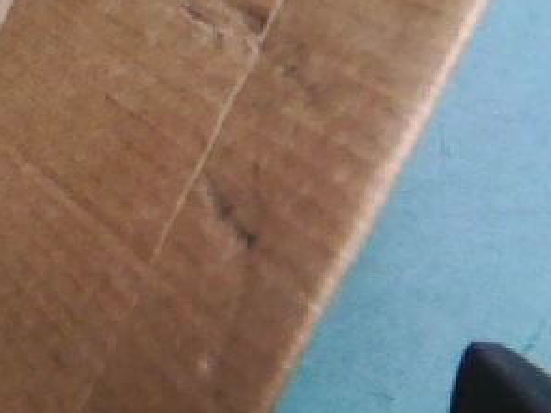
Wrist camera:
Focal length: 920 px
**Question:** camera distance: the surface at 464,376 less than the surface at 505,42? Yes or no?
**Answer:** yes

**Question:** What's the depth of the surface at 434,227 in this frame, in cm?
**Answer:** 23.9 centimeters

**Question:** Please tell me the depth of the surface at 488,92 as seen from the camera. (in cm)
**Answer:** 23.5 centimeters

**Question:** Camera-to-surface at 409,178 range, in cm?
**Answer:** 23.7 centimeters

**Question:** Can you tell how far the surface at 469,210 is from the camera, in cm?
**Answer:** 23.9 centimeters

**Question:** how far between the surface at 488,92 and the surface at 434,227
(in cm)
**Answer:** 3.6 centimeters

